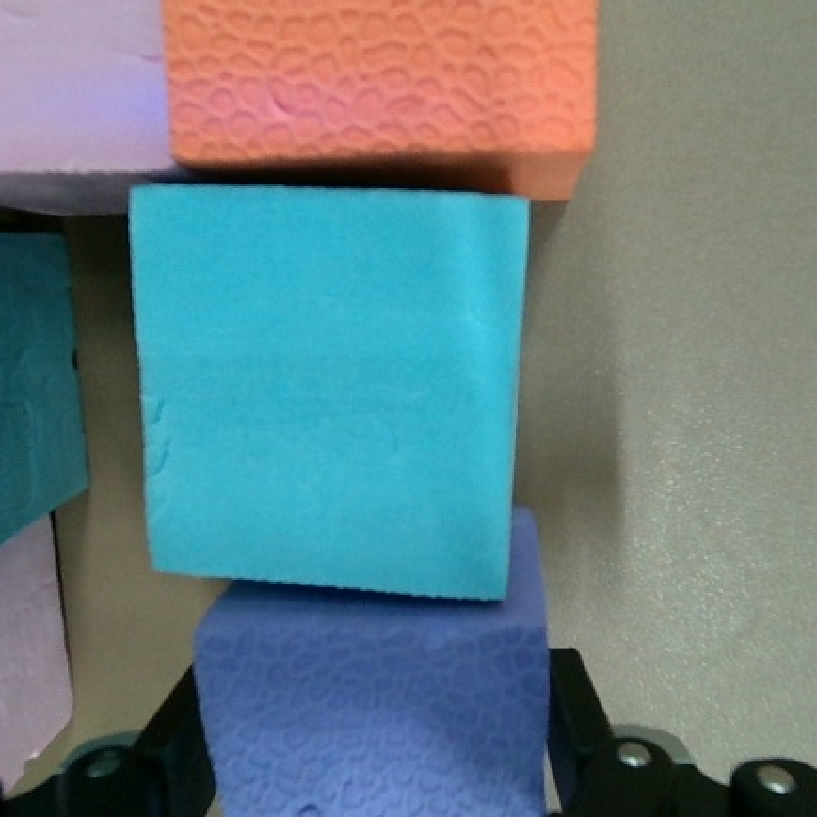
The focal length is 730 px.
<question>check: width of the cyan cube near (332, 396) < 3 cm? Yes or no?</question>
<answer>no</answer>
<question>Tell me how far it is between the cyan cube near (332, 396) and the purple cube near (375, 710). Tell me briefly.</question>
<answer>About 6 cm apart.</answer>
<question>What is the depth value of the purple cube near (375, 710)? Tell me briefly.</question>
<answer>Its depth is about 12 cm.</answer>
